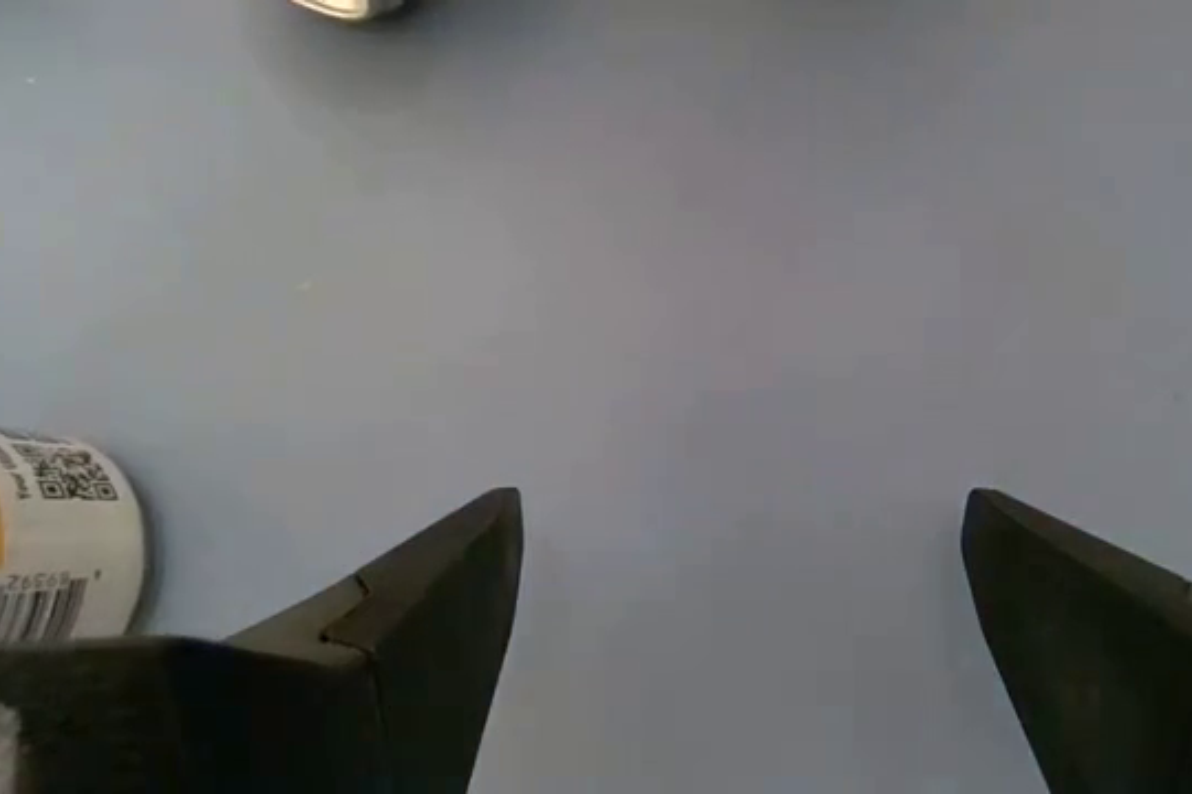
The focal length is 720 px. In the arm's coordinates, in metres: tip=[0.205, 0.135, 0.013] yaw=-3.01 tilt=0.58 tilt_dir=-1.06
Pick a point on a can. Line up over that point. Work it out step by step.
Can: at (54, 508)
Going straight down, the gripper lands at: (766, 525)
Gap right in the image ≈ -0.126 m
Gap up in the image ≈ 0.003 m
Image right, in the arm's axes = (cos(yaw), sin(yaw)) = (cos(-3.01), sin(-3.01)) = (-0.991, -0.131)
Image up, in the arm's axes = (-sin(yaw), cos(yaw)) = (0.131, -0.991)
Move = gap right × image right + gap up × image up = -0.126 × (-0.991, -0.131) + 0.003 × (0.131, -0.991) = (0.125, 0.014) m
Target = tip + move = (0.205, 0.135) + (0.125, 0.014) = (0.330, 0.149) m
Length of the move = √(0.125² + 0.014²) = 0.126 m
Lined up already (within 0.02 m)? 0.126 ≥ 0.02, so no
